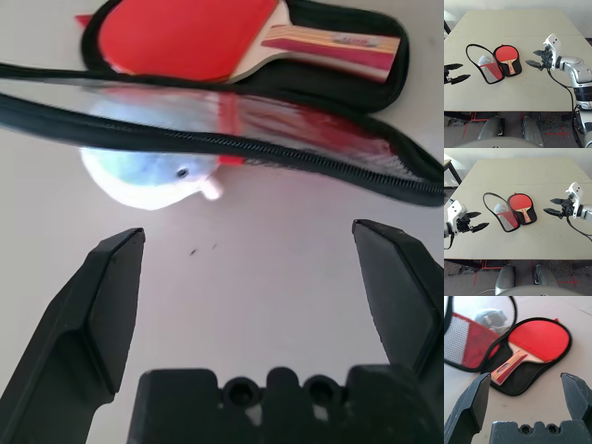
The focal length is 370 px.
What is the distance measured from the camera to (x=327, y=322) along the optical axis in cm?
19.9

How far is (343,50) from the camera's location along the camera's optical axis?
288 millimetres

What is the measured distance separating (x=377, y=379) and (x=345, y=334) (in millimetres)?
143

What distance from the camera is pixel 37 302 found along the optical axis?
0.719 ft

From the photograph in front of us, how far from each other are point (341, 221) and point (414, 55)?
0.17 m

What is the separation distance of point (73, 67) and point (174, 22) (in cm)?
10.2

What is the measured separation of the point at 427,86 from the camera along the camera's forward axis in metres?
0.28

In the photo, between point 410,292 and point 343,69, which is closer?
point 410,292

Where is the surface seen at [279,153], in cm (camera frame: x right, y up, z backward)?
(2.5, 2.9, -15.6)

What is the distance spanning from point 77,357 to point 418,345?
7.4cm

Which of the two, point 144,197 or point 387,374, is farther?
point 144,197

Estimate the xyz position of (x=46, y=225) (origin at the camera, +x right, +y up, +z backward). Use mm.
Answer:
(-118, -3, -246)

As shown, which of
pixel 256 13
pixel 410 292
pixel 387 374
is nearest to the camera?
pixel 387 374

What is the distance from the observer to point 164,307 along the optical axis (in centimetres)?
21.1

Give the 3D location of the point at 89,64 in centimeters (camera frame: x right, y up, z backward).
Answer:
(-11.8, 14.1, -32.6)

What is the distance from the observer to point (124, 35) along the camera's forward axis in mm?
338

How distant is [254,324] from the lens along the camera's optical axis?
0.663ft

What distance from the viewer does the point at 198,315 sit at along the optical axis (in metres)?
0.21

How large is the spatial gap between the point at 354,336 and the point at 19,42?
390 mm

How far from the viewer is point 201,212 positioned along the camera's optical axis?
0.24 m

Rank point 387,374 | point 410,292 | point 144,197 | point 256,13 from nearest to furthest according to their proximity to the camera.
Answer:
point 387,374, point 410,292, point 144,197, point 256,13

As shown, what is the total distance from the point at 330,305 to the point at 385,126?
0.13m
